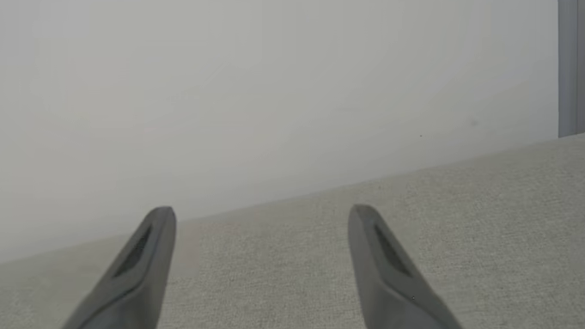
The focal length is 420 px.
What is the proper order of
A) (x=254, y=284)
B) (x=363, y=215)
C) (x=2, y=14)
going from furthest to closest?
(x=2, y=14) → (x=254, y=284) → (x=363, y=215)

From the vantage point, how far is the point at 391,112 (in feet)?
1.80

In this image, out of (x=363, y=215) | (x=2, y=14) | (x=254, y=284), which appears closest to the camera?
(x=363, y=215)

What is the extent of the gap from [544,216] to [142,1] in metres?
0.45

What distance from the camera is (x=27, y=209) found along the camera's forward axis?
63.8cm

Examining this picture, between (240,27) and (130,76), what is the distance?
0.519 feet

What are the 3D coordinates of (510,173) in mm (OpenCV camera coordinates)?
(181, 8, 372)

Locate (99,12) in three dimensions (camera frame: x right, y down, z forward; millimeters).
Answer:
(-231, -182, 479)

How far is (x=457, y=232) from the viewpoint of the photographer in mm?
330

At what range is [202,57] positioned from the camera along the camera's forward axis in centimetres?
51.1

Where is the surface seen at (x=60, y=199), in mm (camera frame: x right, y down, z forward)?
(-359, 55, 627)

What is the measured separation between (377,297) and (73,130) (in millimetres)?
581

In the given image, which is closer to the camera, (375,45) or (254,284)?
(254,284)

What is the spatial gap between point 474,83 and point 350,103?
0.487ft

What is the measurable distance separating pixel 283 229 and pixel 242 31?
9.60 inches

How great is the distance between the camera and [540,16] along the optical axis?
1.610 ft

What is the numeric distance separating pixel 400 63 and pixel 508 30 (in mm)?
122

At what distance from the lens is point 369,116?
1.808ft

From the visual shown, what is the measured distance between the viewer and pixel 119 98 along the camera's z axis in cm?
53.8

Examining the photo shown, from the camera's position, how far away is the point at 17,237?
67.0 cm

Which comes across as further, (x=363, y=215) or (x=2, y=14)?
(x=2, y=14)

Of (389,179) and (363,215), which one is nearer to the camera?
(363,215)

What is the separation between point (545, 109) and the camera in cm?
54.9
